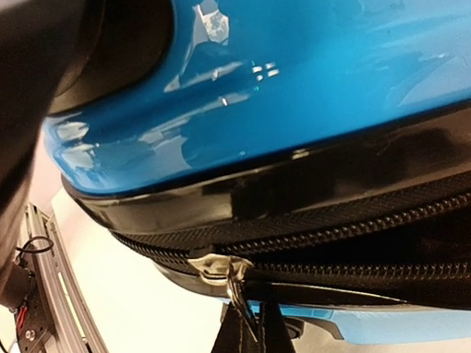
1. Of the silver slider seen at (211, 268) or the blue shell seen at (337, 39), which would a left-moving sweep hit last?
the silver slider
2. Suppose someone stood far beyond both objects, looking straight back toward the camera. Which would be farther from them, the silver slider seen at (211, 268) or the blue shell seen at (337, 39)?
the blue shell
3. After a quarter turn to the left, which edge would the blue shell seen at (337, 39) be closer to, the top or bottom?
top
